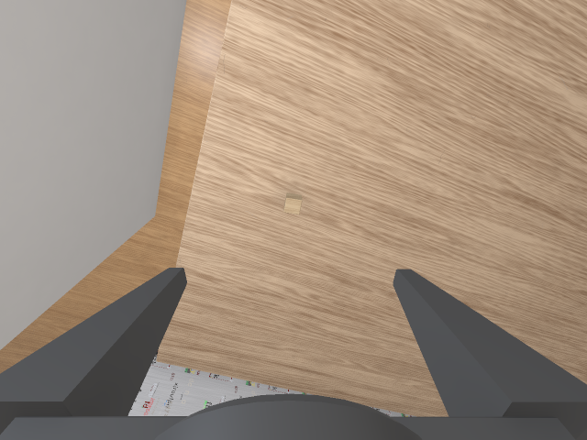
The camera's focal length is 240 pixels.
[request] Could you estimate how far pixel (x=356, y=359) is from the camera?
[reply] 655 mm.
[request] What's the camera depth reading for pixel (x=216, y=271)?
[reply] 518 mm.
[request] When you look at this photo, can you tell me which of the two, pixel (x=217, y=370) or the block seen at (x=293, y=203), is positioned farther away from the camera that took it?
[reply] Pixel (x=217, y=370).
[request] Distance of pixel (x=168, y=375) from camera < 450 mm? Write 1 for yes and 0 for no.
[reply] 0
